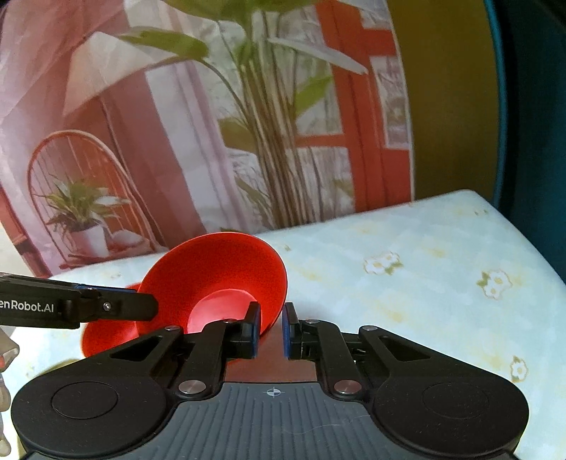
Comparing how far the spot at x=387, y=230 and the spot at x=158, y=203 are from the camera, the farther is the spot at x=158, y=203.
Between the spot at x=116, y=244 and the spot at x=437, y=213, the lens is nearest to the spot at x=437, y=213.
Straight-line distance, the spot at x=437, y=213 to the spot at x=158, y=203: 0.51m.
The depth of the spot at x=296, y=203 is 0.46m.
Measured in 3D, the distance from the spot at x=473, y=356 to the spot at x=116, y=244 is 0.69m.
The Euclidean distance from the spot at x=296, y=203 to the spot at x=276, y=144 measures 0.11m.
